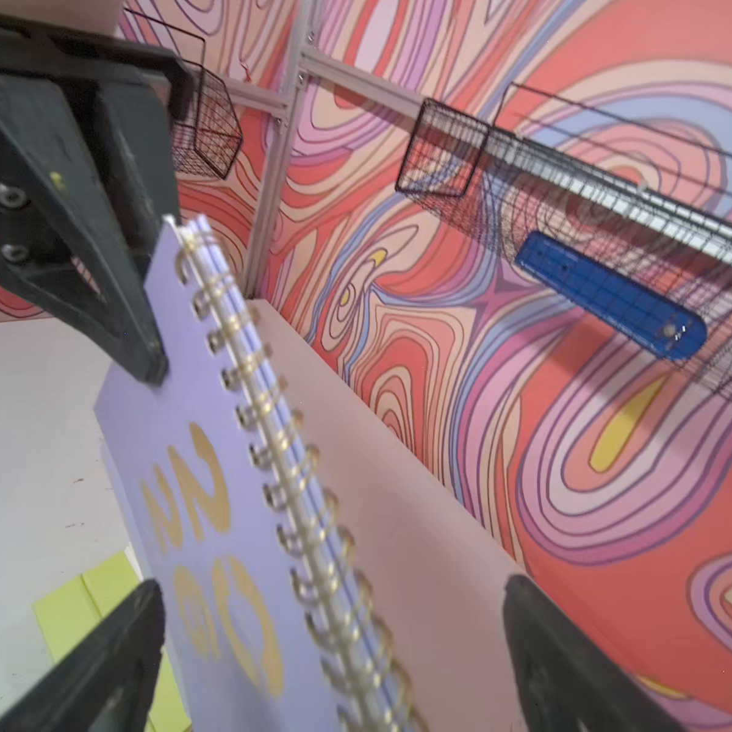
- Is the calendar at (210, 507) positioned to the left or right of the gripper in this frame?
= left
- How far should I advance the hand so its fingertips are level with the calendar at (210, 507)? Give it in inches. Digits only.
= 1.2
